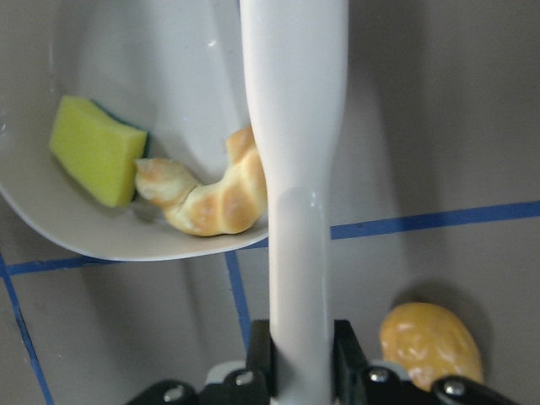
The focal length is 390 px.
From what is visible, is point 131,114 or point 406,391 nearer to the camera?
point 406,391

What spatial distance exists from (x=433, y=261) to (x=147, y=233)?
201 mm

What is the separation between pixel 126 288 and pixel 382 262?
0.699 feet

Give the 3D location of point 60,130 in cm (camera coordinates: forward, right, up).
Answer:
(27.6, -15.3, 4.9)

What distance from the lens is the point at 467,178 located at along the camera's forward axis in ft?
0.79

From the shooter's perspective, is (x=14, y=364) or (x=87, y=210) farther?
(x=14, y=364)

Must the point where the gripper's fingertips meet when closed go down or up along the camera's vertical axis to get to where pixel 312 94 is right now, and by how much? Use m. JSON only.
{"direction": "up", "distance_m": 0.098}

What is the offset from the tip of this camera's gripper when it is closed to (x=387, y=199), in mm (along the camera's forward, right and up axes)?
(97, 63, 60)

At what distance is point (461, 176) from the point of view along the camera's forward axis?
0.24 metres

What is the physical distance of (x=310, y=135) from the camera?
141 millimetres

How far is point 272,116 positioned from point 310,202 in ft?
0.11

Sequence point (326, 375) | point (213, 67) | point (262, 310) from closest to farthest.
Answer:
point (326, 375)
point (213, 67)
point (262, 310)

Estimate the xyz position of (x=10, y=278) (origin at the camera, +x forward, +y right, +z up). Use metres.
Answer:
(0.366, -0.250, -0.074)

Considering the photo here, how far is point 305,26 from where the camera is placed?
13.7 cm

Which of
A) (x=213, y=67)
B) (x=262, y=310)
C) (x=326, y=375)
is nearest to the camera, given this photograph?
(x=326, y=375)

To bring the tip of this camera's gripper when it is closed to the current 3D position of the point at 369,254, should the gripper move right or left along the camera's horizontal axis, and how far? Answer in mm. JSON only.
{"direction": "right", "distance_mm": 55}

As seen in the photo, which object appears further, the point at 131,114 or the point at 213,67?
the point at 131,114

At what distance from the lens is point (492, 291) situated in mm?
254

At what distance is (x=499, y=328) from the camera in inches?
10.17

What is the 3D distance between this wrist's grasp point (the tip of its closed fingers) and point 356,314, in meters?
0.13

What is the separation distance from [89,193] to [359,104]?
20.3 cm

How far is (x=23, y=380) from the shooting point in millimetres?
400

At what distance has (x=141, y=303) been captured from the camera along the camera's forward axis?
0.33 m

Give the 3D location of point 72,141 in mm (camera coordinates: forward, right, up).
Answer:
(275, -143, 41)

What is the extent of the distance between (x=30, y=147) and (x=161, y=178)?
0.10m

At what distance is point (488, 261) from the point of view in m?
0.25

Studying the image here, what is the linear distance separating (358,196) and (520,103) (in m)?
0.11
